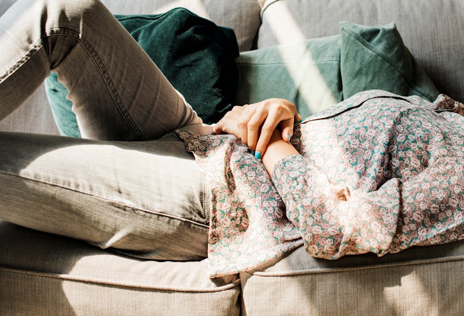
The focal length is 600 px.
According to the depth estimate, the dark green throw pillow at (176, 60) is 1104 millimeters from the camera.
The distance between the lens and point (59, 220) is 764 millimeters.
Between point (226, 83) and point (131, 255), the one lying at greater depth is point (226, 83).
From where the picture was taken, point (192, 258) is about 820 millimeters away.
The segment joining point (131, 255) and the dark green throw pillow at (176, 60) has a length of 431 millimeters.
